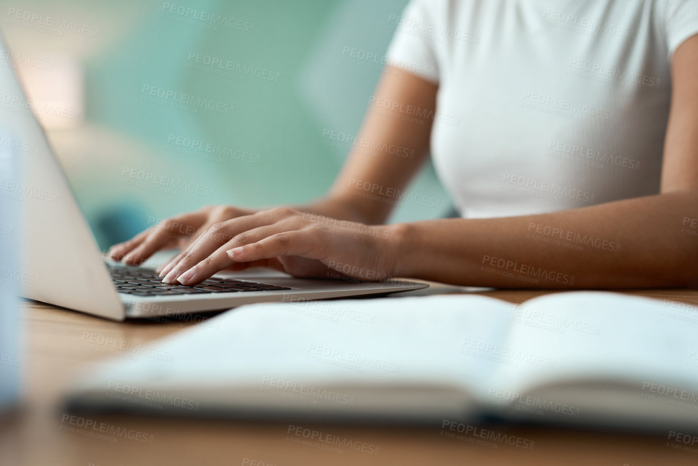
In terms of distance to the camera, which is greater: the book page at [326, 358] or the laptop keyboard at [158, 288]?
the laptop keyboard
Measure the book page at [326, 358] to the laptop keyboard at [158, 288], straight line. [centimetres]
17.3 centimetres
